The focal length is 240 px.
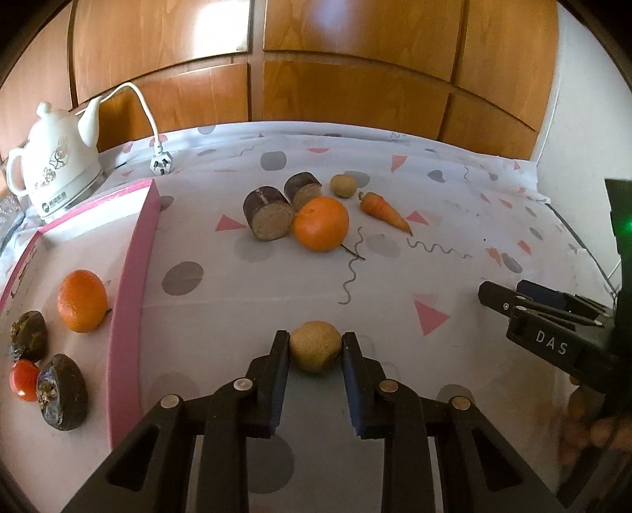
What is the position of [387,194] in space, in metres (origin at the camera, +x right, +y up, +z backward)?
(0.082, 0.090, -0.252)

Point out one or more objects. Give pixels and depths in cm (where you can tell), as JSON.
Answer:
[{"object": "small red fruit", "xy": [24, 380]}, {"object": "carrot", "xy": [384, 211], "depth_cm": 21.3}, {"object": "pink-rimmed tray", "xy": [130, 283], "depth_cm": 11.3}, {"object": "white kettle", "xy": [55, 170]}, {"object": "small round tan fruit", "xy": [315, 351], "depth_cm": 10.3}]

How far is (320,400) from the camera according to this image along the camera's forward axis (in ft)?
0.340

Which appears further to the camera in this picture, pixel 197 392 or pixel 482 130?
pixel 482 130

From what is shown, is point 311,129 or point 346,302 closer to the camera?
point 346,302

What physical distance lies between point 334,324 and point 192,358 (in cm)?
8.1

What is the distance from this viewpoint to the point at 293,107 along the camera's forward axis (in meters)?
0.348

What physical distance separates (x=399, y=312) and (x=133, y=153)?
0.460 m

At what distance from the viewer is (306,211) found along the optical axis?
166mm

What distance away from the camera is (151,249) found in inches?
6.33

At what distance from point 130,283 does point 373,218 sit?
0.204m

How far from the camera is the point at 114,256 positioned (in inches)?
5.92

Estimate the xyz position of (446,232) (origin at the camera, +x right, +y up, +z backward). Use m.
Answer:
(0.135, 0.043, -0.217)

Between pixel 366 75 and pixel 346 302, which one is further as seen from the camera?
pixel 366 75

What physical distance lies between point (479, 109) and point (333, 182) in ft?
1.530

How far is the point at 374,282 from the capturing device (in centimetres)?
16.2

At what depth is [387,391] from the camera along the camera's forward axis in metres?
0.071

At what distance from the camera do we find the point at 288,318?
0.135 meters
